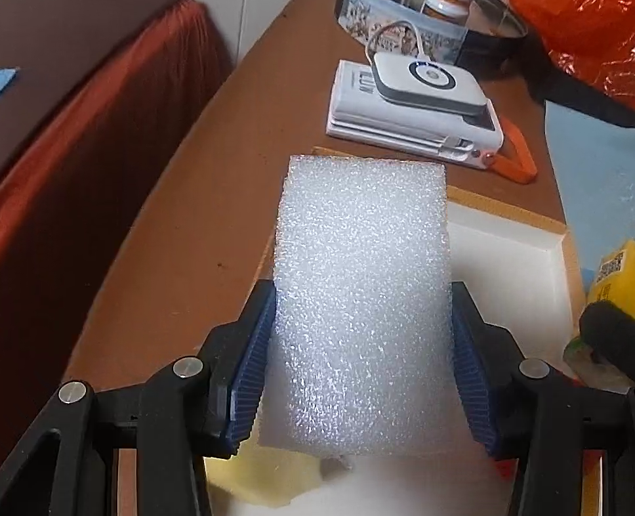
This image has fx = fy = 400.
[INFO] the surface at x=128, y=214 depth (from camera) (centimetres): 58.4
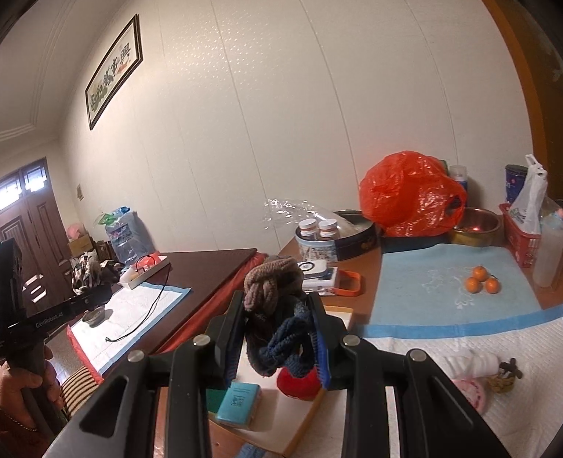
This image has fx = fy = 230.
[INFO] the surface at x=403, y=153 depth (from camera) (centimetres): 52.1
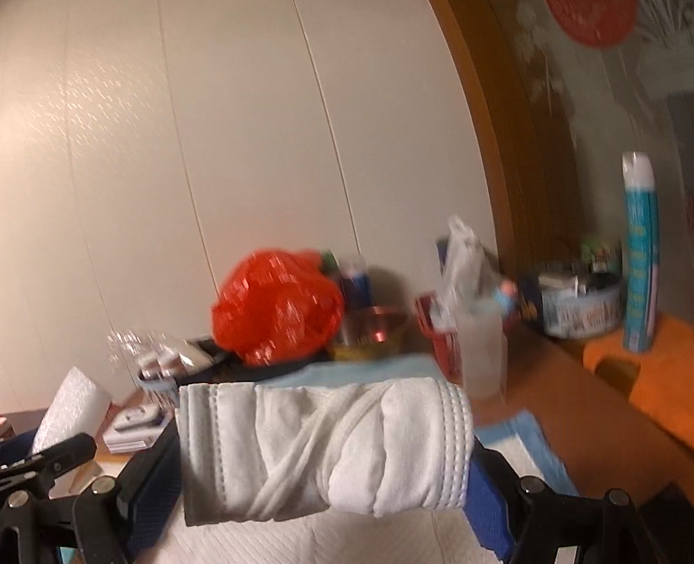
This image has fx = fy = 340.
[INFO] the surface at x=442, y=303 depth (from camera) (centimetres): 61.1
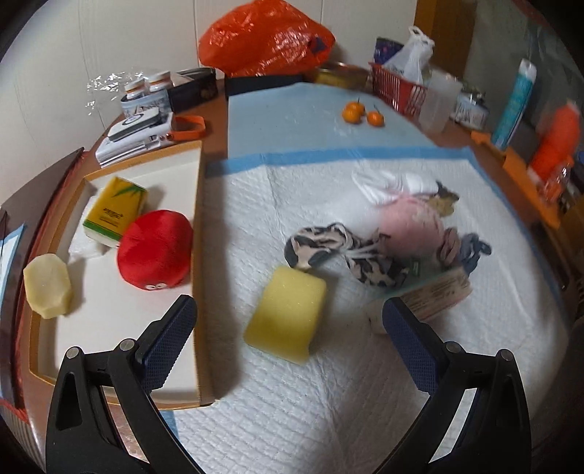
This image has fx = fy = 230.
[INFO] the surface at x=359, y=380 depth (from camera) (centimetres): 13.6
